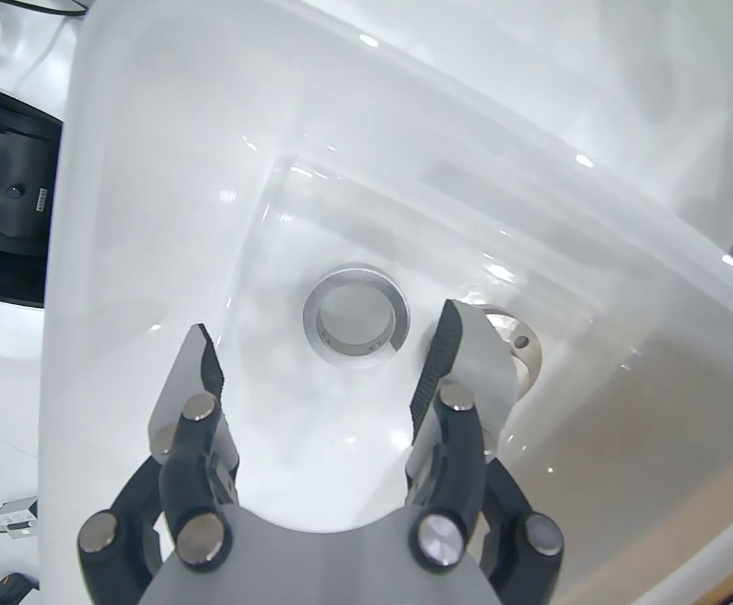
Given the spot at (541, 546) and the white bin at (186, 154), return the one farther from the camera.

the white bin at (186, 154)

Report the depth value at the spot at (397, 223). Round it.

15 cm

Give the depth of the spot at (645, 11) relative to the camera. Round it.

13 cm

Compared to the spot at (154, 475), how much farther from the lens is the spot at (283, 284)? Round it.

9 cm

What depth would a depth sensor at the camera report for the spot at (265, 237)? Round it.

15 cm

Please tell me the depth of the spot at (578, 369) as seen from the camera. Round it.

18 cm

